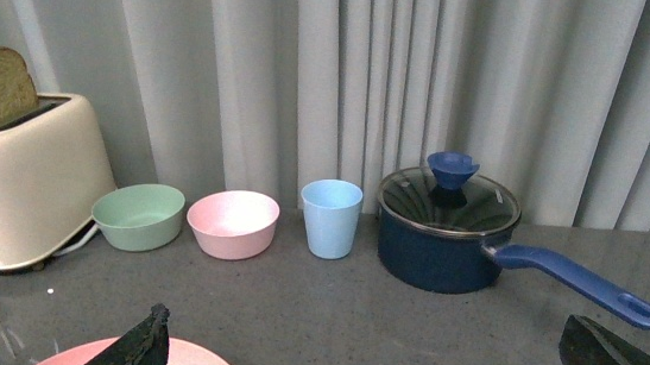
Which way should the wrist camera pan, right or left, to bring the long handle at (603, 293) to the middle of the image?
Answer: right
To move the long handle farther from the middle of the picture, which way would it have to go, right or left?
Answer: right
